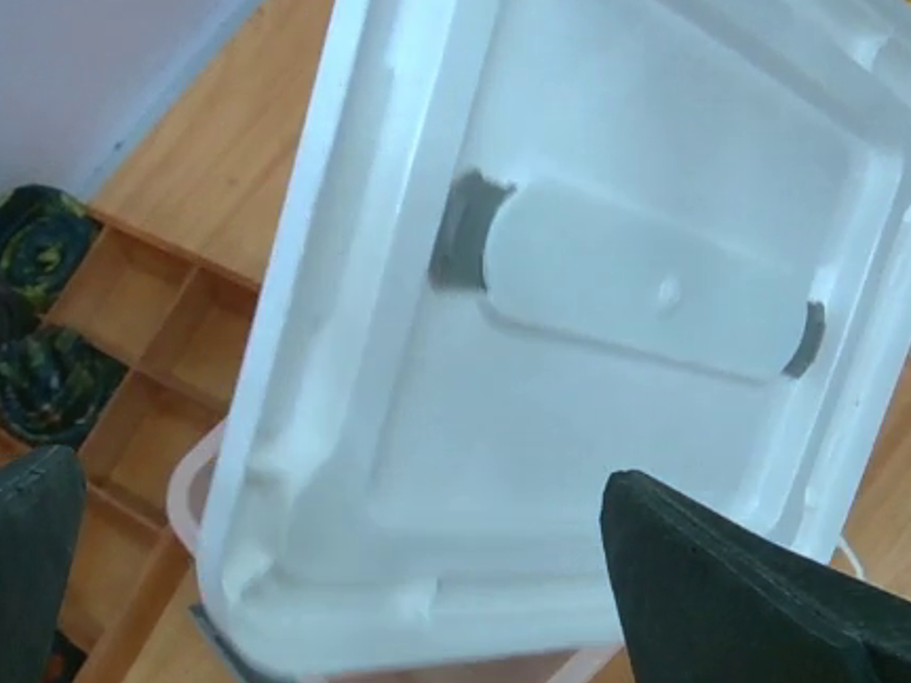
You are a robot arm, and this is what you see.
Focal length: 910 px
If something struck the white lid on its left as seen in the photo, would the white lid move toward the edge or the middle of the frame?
the edge

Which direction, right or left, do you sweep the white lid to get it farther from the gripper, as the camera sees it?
right

